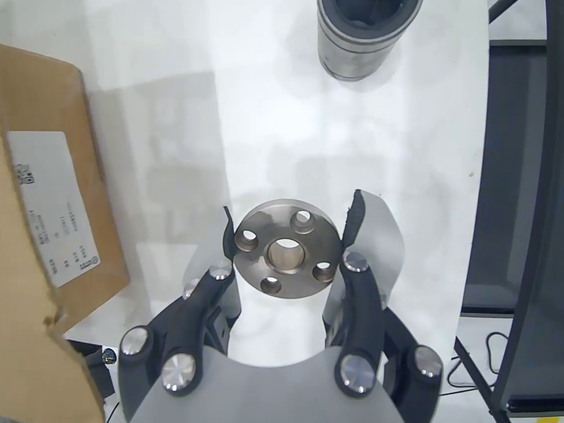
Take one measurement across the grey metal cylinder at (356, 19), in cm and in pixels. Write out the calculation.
Physical size ~ 4.6 cm
Edge pixels: (318, 19), (412, 19)
Size in the image = 412 - 318 = 94 px
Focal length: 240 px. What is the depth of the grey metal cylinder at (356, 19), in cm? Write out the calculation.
Depth = focal length * physical size / size in the image = 240 * 4.6 / 94 = 11.7 cm
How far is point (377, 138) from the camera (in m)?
0.184
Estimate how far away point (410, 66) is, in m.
0.167
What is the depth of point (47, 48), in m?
0.215
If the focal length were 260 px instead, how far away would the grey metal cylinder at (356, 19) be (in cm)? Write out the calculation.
Depth = focal length * physical size / size in the image = 260 * 4.6 / 94 = 12.7 cm
